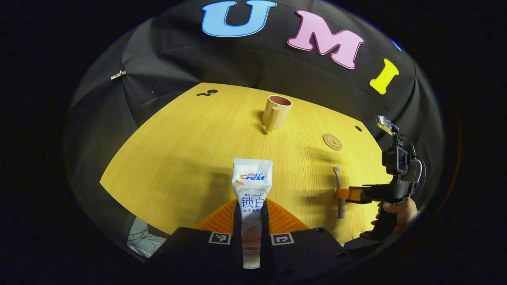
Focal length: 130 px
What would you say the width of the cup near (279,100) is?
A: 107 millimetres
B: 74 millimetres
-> B
